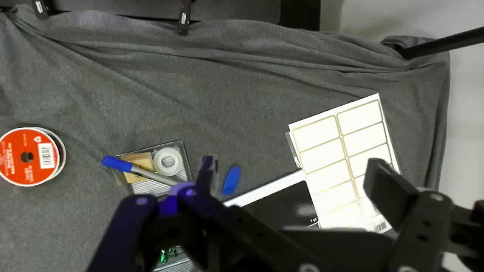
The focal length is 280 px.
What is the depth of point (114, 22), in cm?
47.3
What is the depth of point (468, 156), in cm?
63.7
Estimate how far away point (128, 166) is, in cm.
46.1
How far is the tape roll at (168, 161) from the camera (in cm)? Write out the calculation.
Real size ≈ 5.4 cm
Opposite edges: (168, 147), (168, 176)
Apparent size = 176 − 147 = 29 px
Depth = focal length × real size / apparent size = 280 × 5.4 / 29 = 52.1 cm
